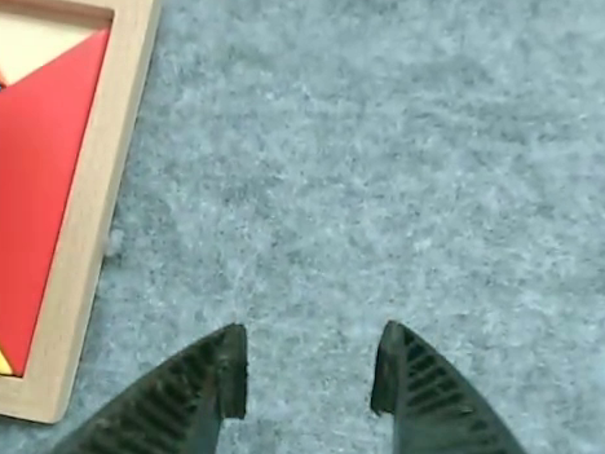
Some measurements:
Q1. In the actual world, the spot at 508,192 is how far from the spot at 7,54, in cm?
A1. 14.3

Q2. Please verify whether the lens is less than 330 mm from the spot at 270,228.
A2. Yep.

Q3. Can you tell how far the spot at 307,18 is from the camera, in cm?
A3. 17.0

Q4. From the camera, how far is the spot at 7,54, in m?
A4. 0.158

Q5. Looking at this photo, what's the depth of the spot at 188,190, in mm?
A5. 161

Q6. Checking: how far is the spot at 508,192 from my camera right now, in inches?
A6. 6.4

